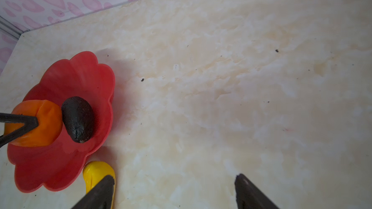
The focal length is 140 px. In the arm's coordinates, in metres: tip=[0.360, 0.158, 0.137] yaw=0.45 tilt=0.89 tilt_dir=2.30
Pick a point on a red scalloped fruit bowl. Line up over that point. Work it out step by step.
Red scalloped fruit bowl: at (77, 75)
Where the gripper would land: (199, 171)
Offset right in the picture ≈ -0.257 m
Offset up in the picture ≈ 0.186 m
Picture right, in the arm's axes = (cos(yaw), sin(yaw)) = (cos(0.45), sin(0.45)) = (0.900, 0.435)
Picture up, in the arm's axes = (-sin(yaw), cos(yaw)) = (-0.435, 0.900)
Move = offset right × picture right + offset up × picture up = -0.257 × (0.900, 0.435) + 0.186 × (-0.435, 0.900) = (-0.312, 0.056) m
Target = tip + move = (0.360, 0.158) + (-0.312, 0.056) = (0.048, 0.214) m
Length of the move = √((-0.312)² + 0.056²) = 0.317 m
Already lined up (within 0.02 m)? 0.317 ≥ 0.02, so no
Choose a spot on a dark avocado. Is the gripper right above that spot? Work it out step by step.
Dark avocado: at (78, 119)
Where the gripper would land: (199, 171)
Offset right in the picture ≈ -0.206 m
Offset up in the picture ≈ 0.082 m
Picture right, in the arm's axes = (cos(yaw), sin(yaw)) = (cos(0.45), sin(0.45)) = (0.900, 0.435)
Picture up, in the arm's axes = (-sin(yaw), cos(yaw)) = (-0.435, 0.900)
Move = offset right × picture right + offset up × picture up = -0.206 × (0.900, 0.435) + 0.082 × (-0.435, 0.900) = (-0.221, -0.016) m
Target = tip + move = (0.360, 0.158) + (-0.221, -0.016) = (0.139, 0.142) m
Length of the move = √((-0.221)² + (-0.016)²) = 0.222 m
Lined up (within 0.02 m)? 0.222 ≥ 0.02, so no
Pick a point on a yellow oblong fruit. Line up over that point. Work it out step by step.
Yellow oblong fruit: at (97, 170)
Where the gripper would land: (199, 171)
Offset right in the picture ≈ -0.150 m
Offset up in the picture ≈ 0.002 m
Picture right, in the arm's axes = (cos(yaw), sin(yaw)) = (cos(0.45), sin(0.45)) = (0.900, 0.435)
Picture up, in the arm's axes = (-sin(yaw), cos(yaw)) = (-0.435, 0.900)
Move = offset right × picture right + offset up × picture up = -0.150 × (0.900, 0.435) + 0.002 × (-0.435, 0.900) = (-0.136, -0.063) m
Target = tip + move = (0.360, 0.158) + (-0.136, -0.063) = (0.224, 0.095) m
Length of the move = √((-0.136)² + (-0.063)²) = 0.150 m
Already lined up (within 0.02 m)? 0.150 ≥ 0.02, so no
